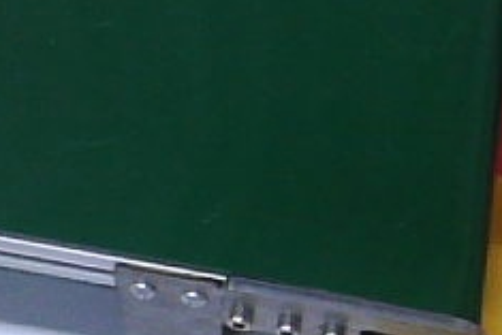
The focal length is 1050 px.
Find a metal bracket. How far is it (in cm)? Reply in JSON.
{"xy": [171, 308], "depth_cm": 32.9}
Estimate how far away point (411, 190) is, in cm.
32.7
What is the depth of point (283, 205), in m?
0.322
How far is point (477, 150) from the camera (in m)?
0.336
